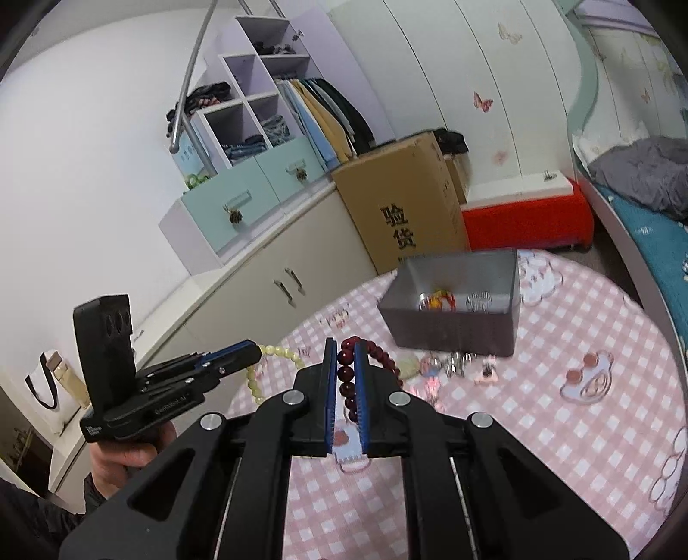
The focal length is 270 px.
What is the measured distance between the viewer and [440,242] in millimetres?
1117

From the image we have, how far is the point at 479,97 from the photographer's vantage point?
111.7 cm

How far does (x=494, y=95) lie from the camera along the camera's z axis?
41.89 inches

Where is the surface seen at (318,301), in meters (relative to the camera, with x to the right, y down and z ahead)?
(-0.104, 0.088, 1.073)

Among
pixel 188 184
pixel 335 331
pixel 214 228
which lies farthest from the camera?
pixel 188 184

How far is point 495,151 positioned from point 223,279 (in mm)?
1585

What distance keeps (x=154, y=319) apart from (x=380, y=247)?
1.057 metres

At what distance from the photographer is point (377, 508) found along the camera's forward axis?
160 millimetres

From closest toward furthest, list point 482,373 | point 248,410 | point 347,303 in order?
point 482,373 → point 248,410 → point 347,303

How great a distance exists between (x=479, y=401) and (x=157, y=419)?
10.31 inches

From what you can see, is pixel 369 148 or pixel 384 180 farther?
pixel 369 148

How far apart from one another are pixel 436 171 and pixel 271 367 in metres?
0.965

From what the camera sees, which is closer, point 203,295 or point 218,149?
point 203,295

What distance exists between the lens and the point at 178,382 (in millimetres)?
157

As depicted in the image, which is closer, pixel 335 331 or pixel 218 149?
pixel 335 331

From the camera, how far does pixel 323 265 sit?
111.3 centimetres

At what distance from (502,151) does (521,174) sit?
0.620 feet

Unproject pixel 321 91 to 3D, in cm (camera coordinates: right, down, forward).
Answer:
(-12.8, -105.7, 122.4)

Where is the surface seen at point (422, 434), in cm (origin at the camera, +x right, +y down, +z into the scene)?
(2.2, 4.2, 6.2)

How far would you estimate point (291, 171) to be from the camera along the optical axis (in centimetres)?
112.2

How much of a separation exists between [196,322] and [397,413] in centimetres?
75.5

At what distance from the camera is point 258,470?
48 mm

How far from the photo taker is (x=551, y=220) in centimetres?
104.5
